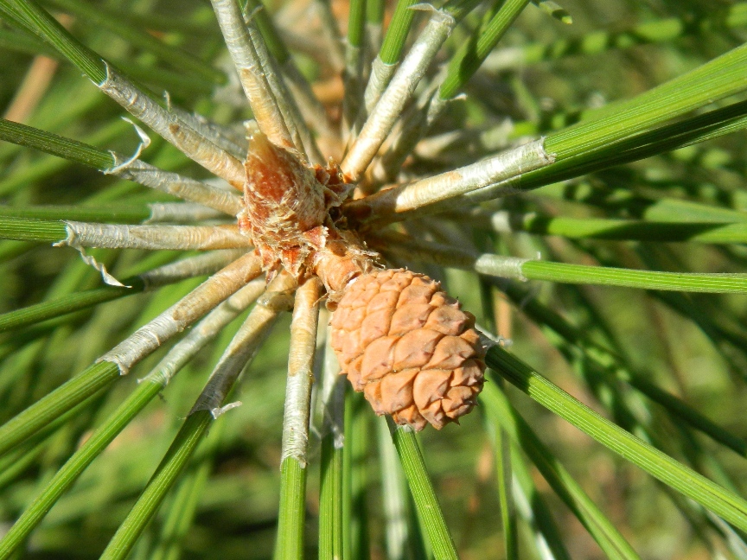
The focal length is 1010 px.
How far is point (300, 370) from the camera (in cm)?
8.0
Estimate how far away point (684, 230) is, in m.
0.086
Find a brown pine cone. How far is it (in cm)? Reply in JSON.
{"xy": [409, 348], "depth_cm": 7.3}
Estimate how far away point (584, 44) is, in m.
0.107
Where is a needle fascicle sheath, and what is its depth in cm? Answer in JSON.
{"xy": [449, 185], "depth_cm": 8.0}
